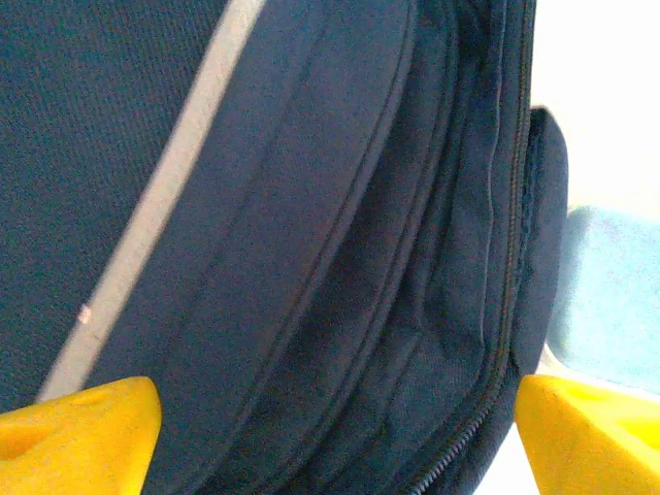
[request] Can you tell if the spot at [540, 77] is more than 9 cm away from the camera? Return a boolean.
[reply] True
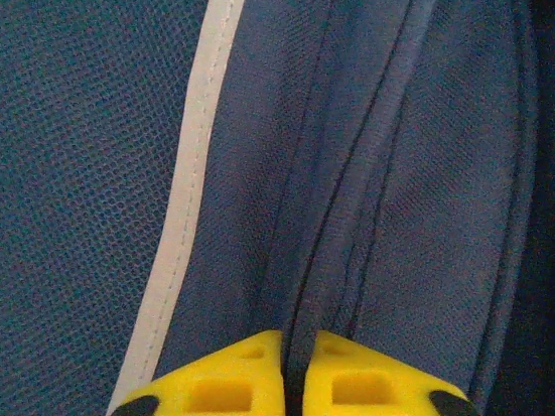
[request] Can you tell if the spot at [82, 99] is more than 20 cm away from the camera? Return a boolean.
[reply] False
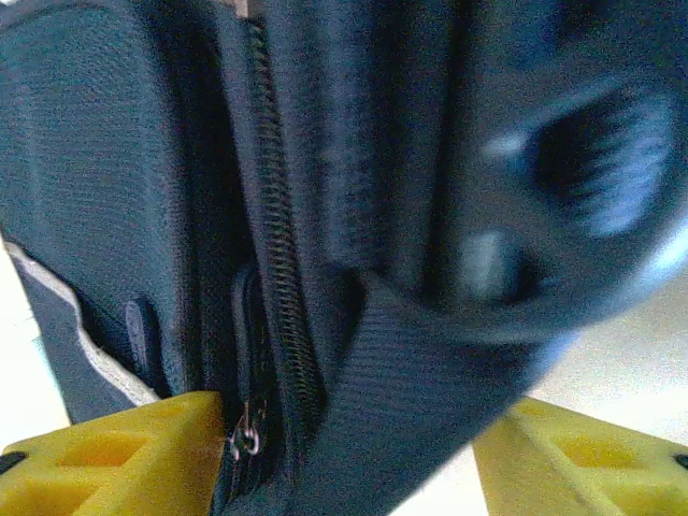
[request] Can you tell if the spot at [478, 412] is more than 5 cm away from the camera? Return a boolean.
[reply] True
